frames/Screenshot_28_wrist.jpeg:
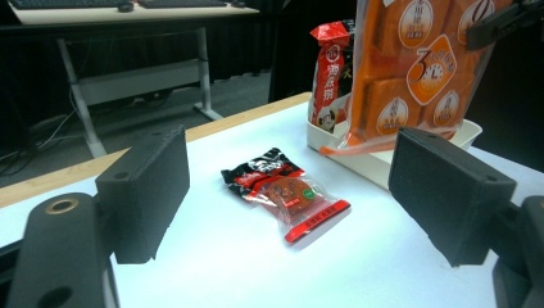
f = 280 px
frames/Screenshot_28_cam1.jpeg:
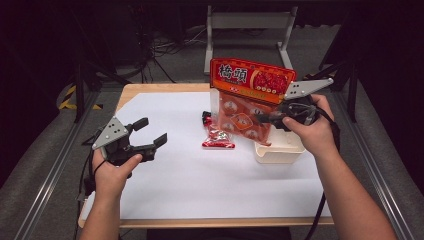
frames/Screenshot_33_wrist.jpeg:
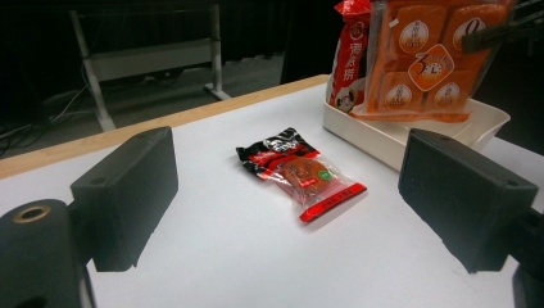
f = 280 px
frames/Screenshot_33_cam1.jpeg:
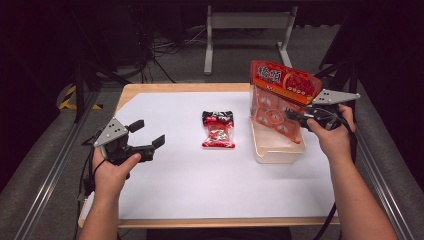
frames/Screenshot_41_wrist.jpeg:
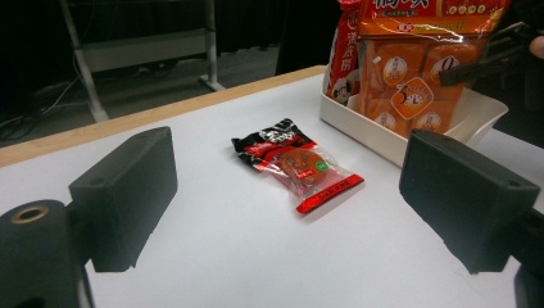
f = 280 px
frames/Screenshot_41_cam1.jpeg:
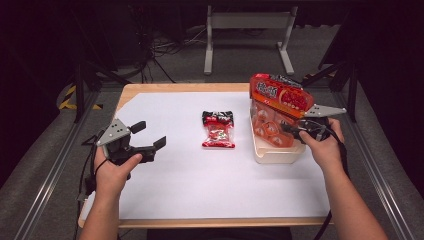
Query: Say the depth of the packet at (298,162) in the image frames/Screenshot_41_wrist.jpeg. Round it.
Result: 0.36 m
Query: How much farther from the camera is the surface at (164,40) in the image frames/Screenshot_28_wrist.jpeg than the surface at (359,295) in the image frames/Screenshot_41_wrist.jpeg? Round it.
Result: 1.84 m
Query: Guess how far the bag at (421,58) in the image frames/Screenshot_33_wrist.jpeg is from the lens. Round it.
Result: 0.36 m
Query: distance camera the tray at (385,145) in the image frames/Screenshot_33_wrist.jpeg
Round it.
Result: 0.40 m
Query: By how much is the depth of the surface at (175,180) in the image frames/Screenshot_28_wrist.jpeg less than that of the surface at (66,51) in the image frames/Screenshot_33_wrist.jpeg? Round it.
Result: 1.63 m
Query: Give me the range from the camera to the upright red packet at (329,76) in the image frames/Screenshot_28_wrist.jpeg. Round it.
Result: 0.43 m
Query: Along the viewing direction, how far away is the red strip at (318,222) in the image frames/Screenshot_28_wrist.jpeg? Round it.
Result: 0.34 m
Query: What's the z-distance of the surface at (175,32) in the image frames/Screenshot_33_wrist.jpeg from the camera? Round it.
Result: 2.09 m
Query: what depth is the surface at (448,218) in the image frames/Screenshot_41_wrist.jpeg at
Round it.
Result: 0.08 m
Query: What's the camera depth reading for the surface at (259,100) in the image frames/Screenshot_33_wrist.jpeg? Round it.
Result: 0.58 m
